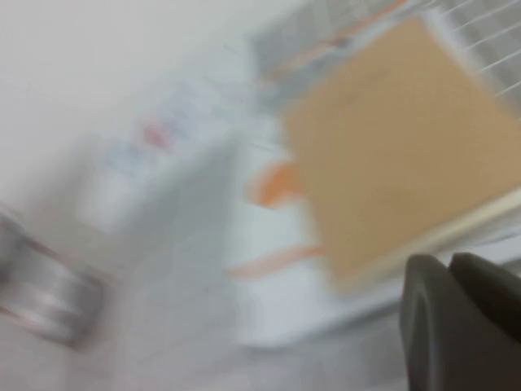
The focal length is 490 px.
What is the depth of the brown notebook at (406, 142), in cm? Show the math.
Physical size: about 12.5 cm
Endpoints: (306, 192), (493, 99)
Size in the image = sqrt((493 - 306)^2 + (192 - 99)^2) = 209 px
Distance from the camera = focal length * physical size / size in the image = 490 * 12.5 / 209 = 29.3 cm
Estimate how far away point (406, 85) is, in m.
0.338
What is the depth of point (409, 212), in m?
0.268
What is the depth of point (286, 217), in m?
0.342
